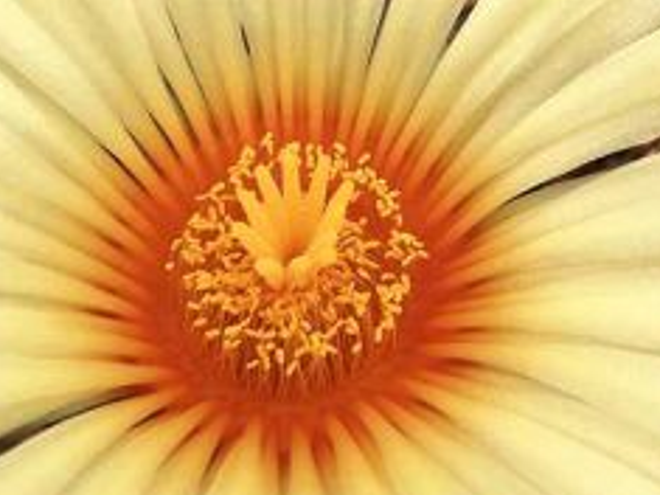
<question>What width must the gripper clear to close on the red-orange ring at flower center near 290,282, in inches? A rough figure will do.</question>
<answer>Probably around 1 in.</answer>
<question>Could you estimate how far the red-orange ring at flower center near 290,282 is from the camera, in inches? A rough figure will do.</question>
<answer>Around 8 in.</answer>
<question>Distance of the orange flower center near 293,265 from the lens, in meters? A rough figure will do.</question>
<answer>Looks like 0.19 m.</answer>
